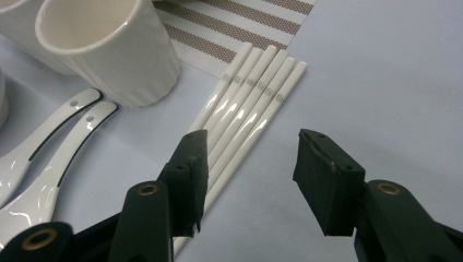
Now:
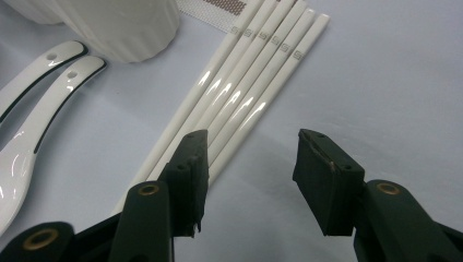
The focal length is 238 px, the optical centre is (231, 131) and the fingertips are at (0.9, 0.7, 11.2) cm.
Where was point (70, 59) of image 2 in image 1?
[89, 104]
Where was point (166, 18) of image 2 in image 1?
[167, 69]
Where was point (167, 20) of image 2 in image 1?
[168, 70]
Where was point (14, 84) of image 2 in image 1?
[45, 126]
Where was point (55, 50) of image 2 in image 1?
[76, 98]
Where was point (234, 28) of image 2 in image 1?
[225, 76]
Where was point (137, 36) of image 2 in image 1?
[142, 85]
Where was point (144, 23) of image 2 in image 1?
[148, 74]
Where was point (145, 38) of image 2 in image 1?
[149, 87]
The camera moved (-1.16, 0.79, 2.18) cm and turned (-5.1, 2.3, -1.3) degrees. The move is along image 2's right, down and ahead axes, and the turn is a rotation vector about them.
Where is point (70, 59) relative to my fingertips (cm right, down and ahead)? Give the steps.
Match in image 1: (89, 104)
Lens distortion: small
With the camera's turn undone = (89, 104) rotated by (5.1, -2.3, 1.3) degrees = (74, 78)
Shift in y = 78 − 59 = 19 px
Pixels from centre = 78 − 131 = -53 px
Depth = (focal length × move down − pixels from centre × move ahead) / shift = (238 × 0.79 − (-53) × 2.18) / 19 = (188.02 − (-115.54)) / 19 = 303.56 / 19 = 16.0 cm
Right of the camera = (x − centre x) × depth / focal length = (70 − 231) × 16.0 / 238 = -10.8 cm
Down from the camera = (y − centre y) × depth / focal length = (59 − 131) × 16.0 / 238 = -4.8 cm
From the fingertips = (right, down, depth) − fingertips = (-10.8, -4.8, 16.0) − (0.9, 0.7, 11.2) = (-11.7, -5.5, 4.8) cm
If I closed now, would that point be between the fingertips? no
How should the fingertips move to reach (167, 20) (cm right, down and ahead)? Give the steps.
Match in image 1: (168, 70)
Lens distortion: small, but the parallax is too slight for a reliable depth
Estimated depth ≈ 13.9 cm
Right of the camera = (x − centre x) × depth / focal length = (167 − 231) × 13.9 / 238 = -3.7 cm
Down from the camera = (y − centre y) × depth / focal length = (20 − 131) × 13.9 / 238 = -6.5 cm
From the fingertips = (right, down, depth) − fingertips = (-3.7, -6.5, 13.9) − (0.9, 0.7, 11.2) = (-4.6, -7.2, 2.7) cm
If I closed now, would that point be between the fingertips? no
